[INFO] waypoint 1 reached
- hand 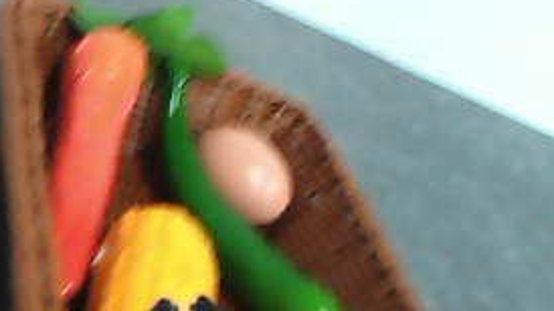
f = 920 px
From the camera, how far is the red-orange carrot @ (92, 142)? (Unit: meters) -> around 0.399 m
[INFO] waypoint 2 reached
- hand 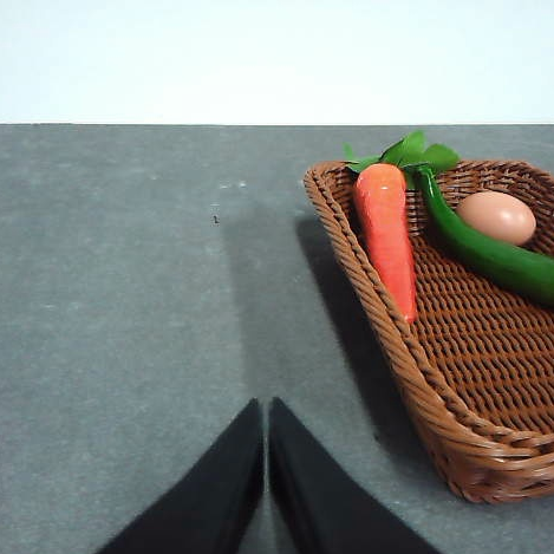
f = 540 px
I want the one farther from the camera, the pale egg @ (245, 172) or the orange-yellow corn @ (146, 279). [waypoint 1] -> the pale egg
